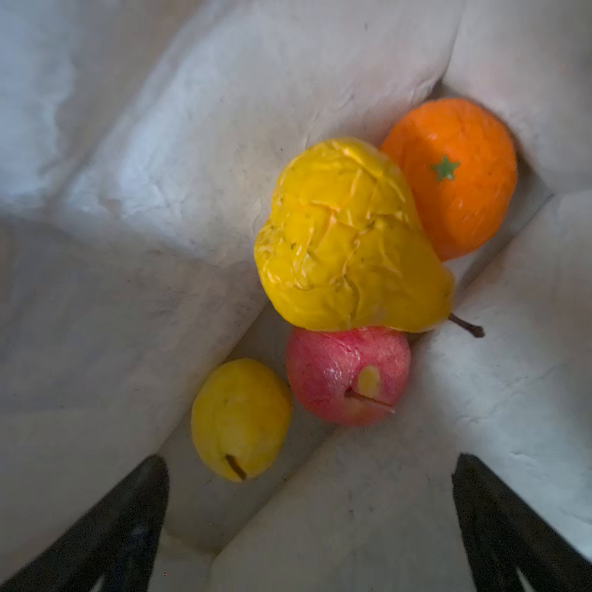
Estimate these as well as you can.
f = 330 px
If someone denied that the lemon is nearer the camera than the pear, would they be wrong or right? -> Right.
Considering only the pear and the lemon, is the pear in the foreground or the background? -> The foreground.
In a horizontally flipped copy of this image, which side of the lemon would the apple be on, left or right? -> Left.
If you extend the line from the apple through the lemon beyond the lemon, does it keep heading right or left horizontally? -> Left.
